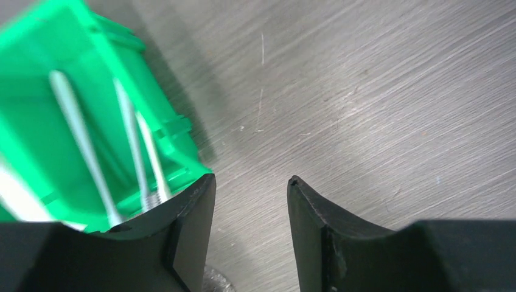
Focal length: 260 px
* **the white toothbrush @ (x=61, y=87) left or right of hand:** Left
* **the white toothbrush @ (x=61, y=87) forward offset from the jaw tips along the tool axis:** 0.136 meters
